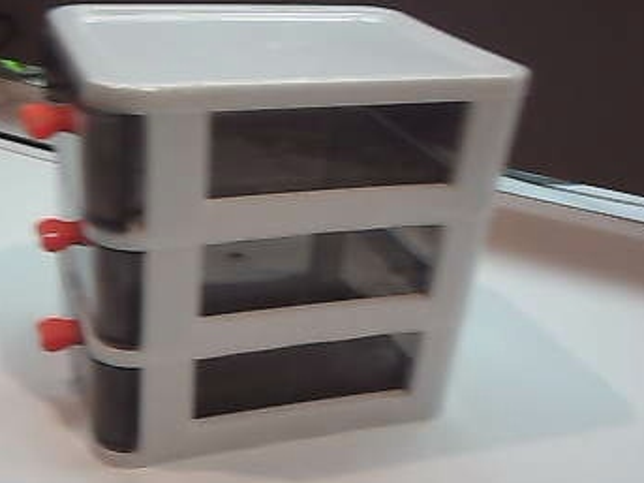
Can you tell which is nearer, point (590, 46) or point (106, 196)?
point (106, 196)

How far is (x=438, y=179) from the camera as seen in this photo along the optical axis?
0.34 metres

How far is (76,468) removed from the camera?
1.088 ft

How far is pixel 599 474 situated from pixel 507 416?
0.05 meters

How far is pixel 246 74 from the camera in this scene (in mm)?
298

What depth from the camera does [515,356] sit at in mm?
450

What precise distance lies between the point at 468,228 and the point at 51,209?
315 millimetres

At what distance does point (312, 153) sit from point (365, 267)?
0.194ft

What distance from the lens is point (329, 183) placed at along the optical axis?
12.78 inches

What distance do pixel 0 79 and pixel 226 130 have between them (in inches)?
23.48

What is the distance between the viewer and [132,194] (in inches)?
11.42

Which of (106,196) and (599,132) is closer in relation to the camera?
(106,196)

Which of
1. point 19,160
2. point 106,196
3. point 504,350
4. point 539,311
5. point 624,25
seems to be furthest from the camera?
point 19,160

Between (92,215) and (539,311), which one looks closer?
(92,215)

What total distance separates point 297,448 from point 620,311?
240mm

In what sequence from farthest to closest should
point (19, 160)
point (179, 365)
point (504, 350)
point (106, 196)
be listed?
point (19, 160) → point (504, 350) → point (179, 365) → point (106, 196)

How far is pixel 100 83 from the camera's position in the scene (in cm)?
27.7

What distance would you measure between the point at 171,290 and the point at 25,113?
9.1cm

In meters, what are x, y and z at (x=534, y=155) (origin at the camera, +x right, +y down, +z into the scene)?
(0.151, -0.061, 0.637)

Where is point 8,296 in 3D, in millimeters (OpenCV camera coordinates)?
(-170, 29, 450)

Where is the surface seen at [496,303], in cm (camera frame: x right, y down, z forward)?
(10.0, 3.6, 50.1)

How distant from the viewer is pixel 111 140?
0.28 metres

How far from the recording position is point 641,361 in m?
0.46
